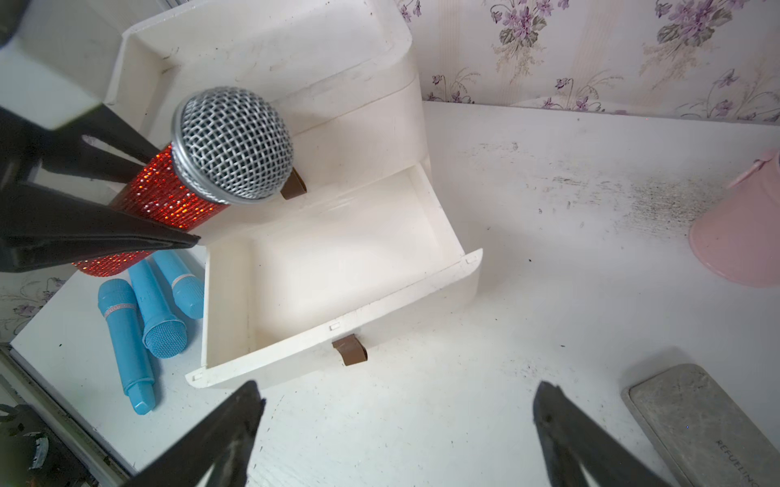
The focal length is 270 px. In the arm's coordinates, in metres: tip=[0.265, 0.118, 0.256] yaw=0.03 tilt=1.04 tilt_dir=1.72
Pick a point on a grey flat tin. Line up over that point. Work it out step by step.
Grey flat tin: pixel (692, 421)
Going straight down, the gripper lands at: (440, 419)
Offset right in the picture ≈ 0.217 m
Offset up in the picture ≈ -0.003 m
Picture right, in the arm's axes = (cos(yaw), sin(yaw)) = (cos(0.03), sin(0.03)) = (1.000, 0.030)
Picture up, in the arm's axes = (-sin(yaw), cos(yaw)) = (-0.030, 1.000)
Move = offset right * picture right + offset up * picture up = 0.217 * (1.000, 0.030) + (-0.003) * (-0.030, 1.000) = (0.217, 0.004) m
Goal = tip + move = (0.265, 0.118) + (0.217, 0.004) = (0.482, 0.122) m
Distance to move = sqrt(0.217^2 + 0.004^2) = 0.217 m
Lined up before moving (within 0.02 m)? 0.217 >= 0.02, so no
